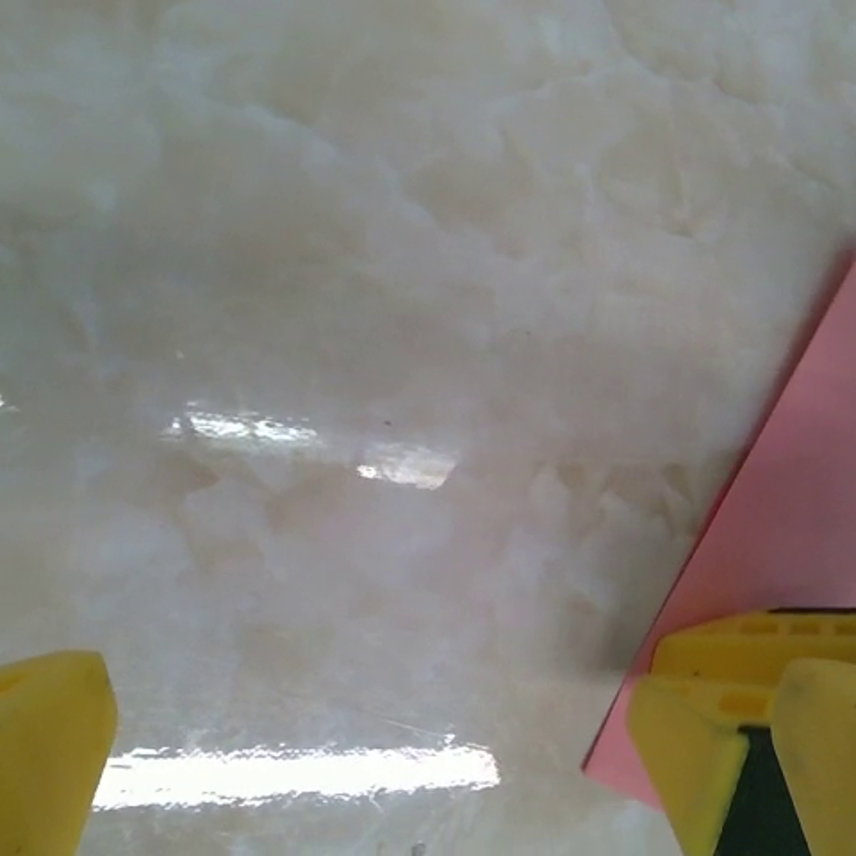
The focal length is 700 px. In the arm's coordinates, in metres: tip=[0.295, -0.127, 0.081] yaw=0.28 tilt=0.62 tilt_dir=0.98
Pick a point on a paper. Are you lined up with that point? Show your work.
Paper: at (821, 518)
Spot straight below the gripper: (292, 569)
Offset right in the image: about 0.177 m
Offset up in the image: about -0.002 m
Image right, in the arm's axes = (cos(yaw), sin(yaw)) = (cos(0.28), sin(0.28)) = (0.961, 0.276)
Image up, in the arm's axes = (-sin(yaw), cos(yaw)) = (-0.276, 0.961)
Move = offset right * image right + offset up * image up = 0.177 * (0.961, 0.276) + (-0.002) * (-0.276, 0.961) = (0.171, 0.047) m
New position = tip + move = (0.295, -0.127) + (0.171, 0.047) = (0.466, -0.080) m
Distance to move = sqrt(0.171^2 + 0.047^2) = 0.177 m
Lined up (within 0.02 m)? 0.177 >= 0.02, so no
